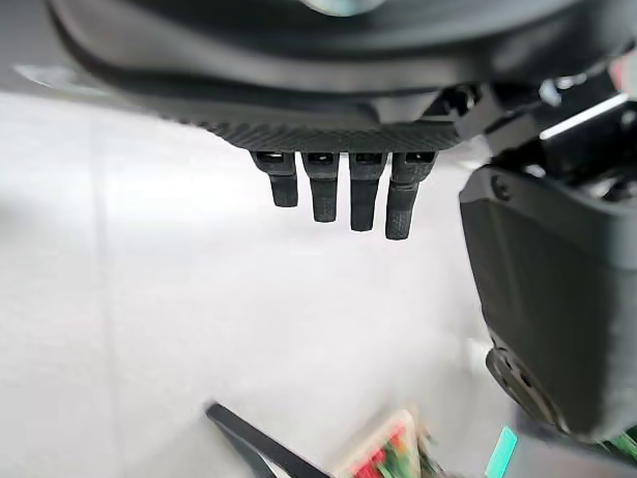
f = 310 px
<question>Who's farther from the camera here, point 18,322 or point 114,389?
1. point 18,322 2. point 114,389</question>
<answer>2.</answer>
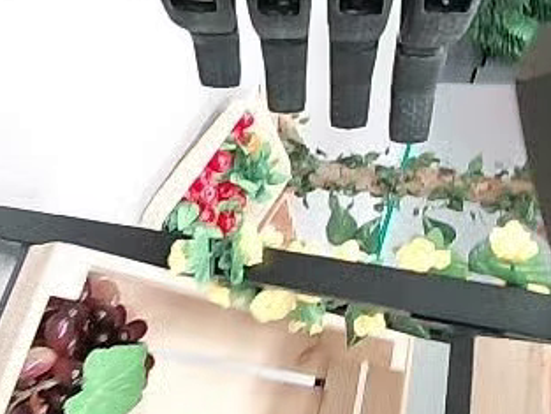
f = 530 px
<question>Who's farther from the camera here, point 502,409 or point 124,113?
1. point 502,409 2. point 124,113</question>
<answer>2.</answer>
